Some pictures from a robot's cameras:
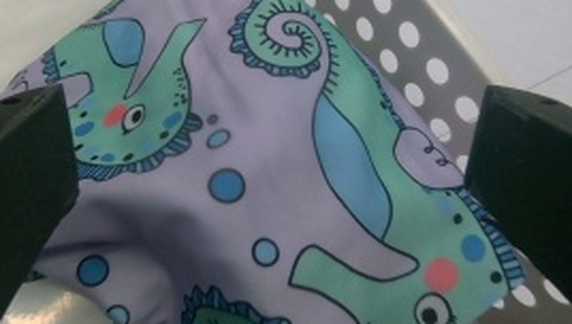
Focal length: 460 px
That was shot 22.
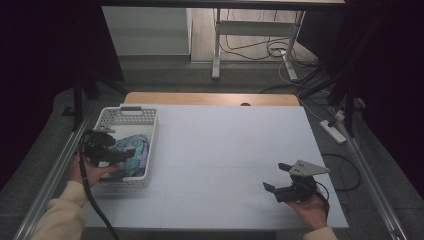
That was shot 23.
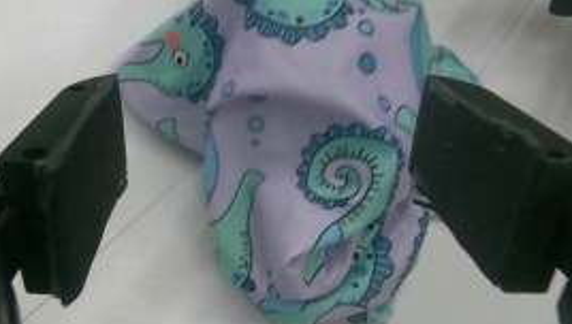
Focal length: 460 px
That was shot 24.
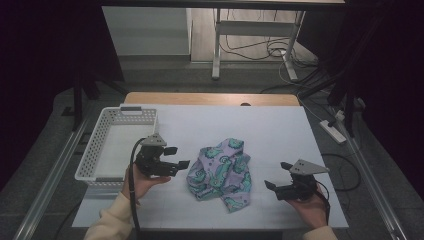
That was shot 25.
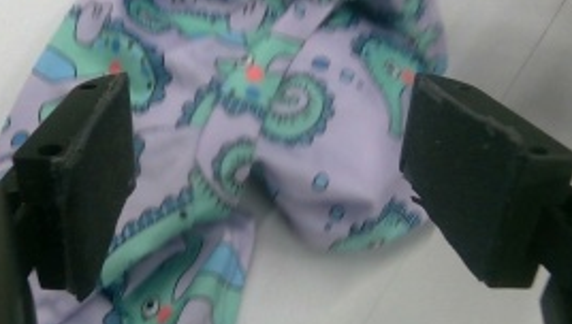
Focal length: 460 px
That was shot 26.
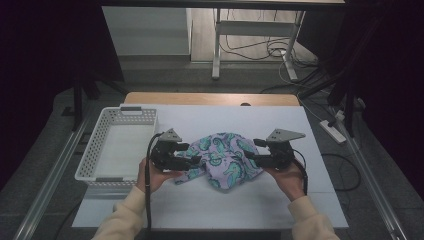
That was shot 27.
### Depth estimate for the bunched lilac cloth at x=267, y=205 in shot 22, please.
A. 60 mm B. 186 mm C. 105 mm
C. 105 mm

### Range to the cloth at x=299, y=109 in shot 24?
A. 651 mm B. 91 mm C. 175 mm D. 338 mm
C. 175 mm

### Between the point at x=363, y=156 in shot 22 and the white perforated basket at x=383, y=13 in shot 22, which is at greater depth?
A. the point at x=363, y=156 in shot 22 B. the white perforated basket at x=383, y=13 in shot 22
B. the white perforated basket at x=383, y=13 in shot 22

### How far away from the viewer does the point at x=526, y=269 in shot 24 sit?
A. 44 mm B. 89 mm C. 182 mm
B. 89 mm

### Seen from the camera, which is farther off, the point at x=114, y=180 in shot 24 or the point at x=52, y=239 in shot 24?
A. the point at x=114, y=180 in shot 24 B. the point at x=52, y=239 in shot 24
A. the point at x=114, y=180 in shot 24

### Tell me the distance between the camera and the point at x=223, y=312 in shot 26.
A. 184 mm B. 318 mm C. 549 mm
A. 184 mm

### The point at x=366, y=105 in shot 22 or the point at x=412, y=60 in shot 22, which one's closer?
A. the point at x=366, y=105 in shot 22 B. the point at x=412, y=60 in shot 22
A. the point at x=366, y=105 in shot 22

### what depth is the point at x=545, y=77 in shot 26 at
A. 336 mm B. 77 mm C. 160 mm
A. 336 mm

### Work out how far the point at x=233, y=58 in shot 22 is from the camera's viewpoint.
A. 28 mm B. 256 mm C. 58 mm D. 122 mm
D. 122 mm

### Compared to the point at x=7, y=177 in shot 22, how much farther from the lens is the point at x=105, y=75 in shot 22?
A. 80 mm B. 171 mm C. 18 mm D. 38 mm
A. 80 mm

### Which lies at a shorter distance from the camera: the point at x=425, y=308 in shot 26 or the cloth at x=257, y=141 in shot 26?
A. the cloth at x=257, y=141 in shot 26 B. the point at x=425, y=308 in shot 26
A. the cloth at x=257, y=141 in shot 26

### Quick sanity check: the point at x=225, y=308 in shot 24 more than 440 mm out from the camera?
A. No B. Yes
A. No

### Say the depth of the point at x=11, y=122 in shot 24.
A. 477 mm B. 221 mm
B. 221 mm

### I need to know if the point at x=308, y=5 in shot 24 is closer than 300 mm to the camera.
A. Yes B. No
A. Yes

